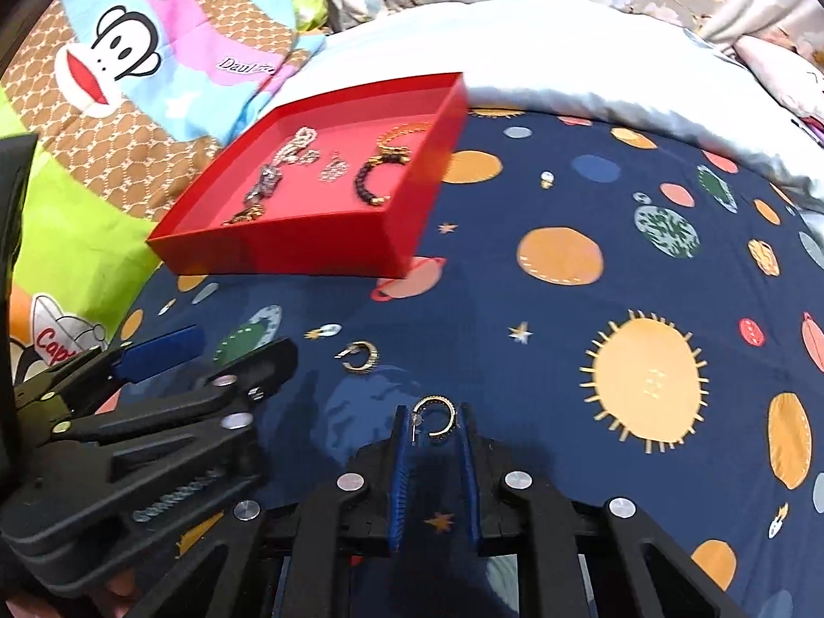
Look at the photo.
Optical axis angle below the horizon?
roughly 53 degrees

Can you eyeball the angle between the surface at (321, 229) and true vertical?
roughly 1 degree

